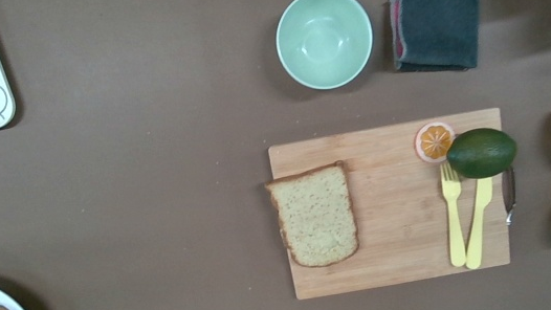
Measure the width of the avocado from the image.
about 83 mm
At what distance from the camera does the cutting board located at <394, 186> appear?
about 586 mm
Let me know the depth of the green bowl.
about 542 mm
